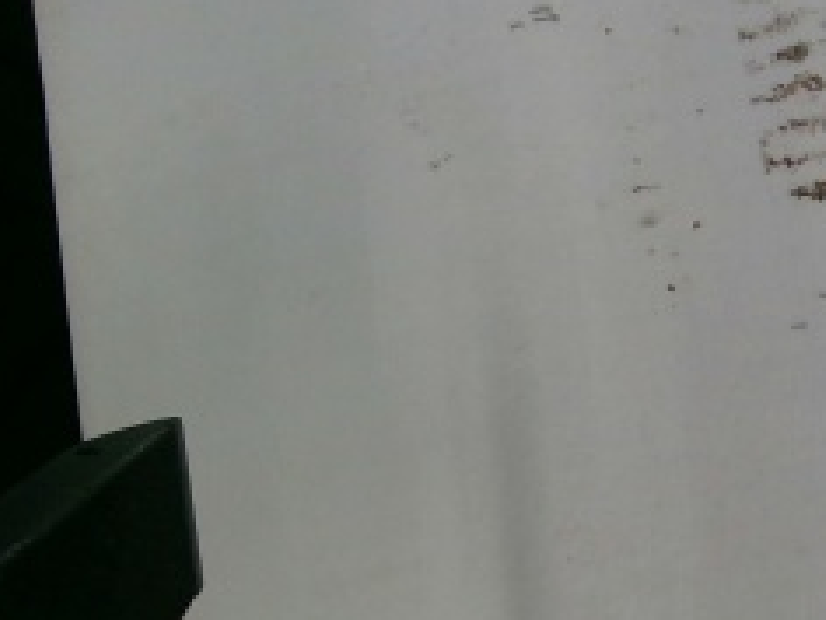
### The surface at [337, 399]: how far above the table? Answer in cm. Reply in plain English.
Measured up from the table, the surface at [337, 399] is at 0.0 cm.

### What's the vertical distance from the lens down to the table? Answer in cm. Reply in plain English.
The camera is 23.3 cm above the table.

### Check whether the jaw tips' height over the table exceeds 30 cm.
No.

